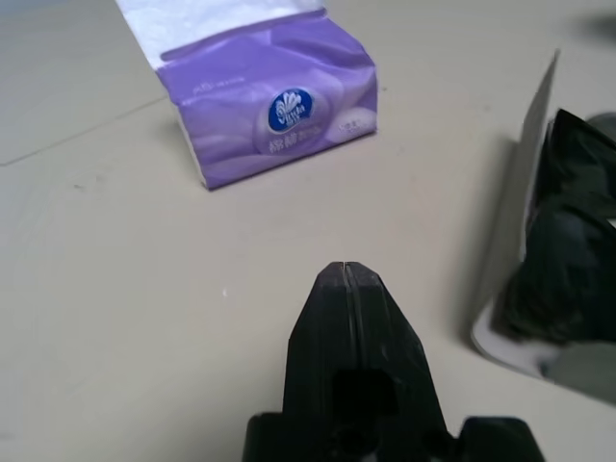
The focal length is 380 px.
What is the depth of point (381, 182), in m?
0.217
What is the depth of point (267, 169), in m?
0.238
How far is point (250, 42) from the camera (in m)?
0.219
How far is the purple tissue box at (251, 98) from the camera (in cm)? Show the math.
Physical span: about 11.3 cm
Endpoints: (181, 123), (369, 57)
Span in the image = sqrt((369 - 181)^2 + (123 - 57)^2) = 199 px
Depth = focal length * physical span / span in the image = 380 * 11.3 / 199 = 21.6 cm
